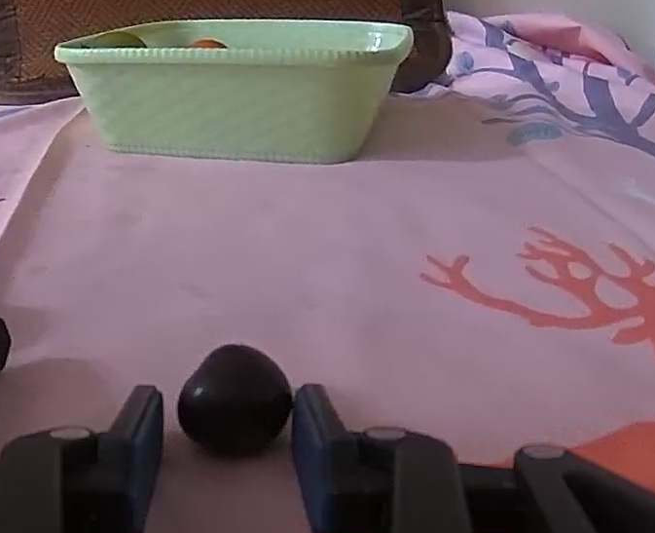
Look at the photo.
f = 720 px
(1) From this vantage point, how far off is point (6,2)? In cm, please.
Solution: Relative to the camera, point (6,2) sits at a depth of 52.8cm.
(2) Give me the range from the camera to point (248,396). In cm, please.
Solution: Point (248,396) is at a depth of 14.0cm.
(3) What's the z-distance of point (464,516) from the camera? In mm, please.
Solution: The z-distance from the camera to point (464,516) is 77mm.
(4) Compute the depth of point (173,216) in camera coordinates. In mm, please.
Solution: From where the picture was taken, point (173,216) is about 269mm away.
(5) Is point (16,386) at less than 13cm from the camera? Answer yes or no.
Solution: no
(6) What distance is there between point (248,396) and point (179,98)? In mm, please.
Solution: Measured in 3D, the distance from point (248,396) to point (179,98) is 210mm.
